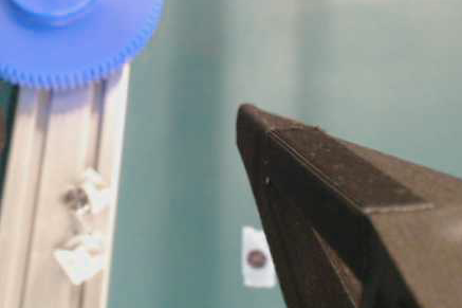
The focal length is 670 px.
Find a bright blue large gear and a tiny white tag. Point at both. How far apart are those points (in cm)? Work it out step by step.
Bright blue large gear: pixel (42, 33), depth ≈ 34.7 cm
Tiny white tag: pixel (259, 272), depth ≈ 35.9 cm
Gap in the image plane ≈ 17.0 cm
Depth gap = 35.9 − 34.7 = 1.2 cm
Total distance = √(gap in the image plane² + depth gap²) = √(17.0² + 1.2²) = 17.0 cm
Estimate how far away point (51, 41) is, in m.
0.346
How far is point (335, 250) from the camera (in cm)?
10.7
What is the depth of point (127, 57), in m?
0.350
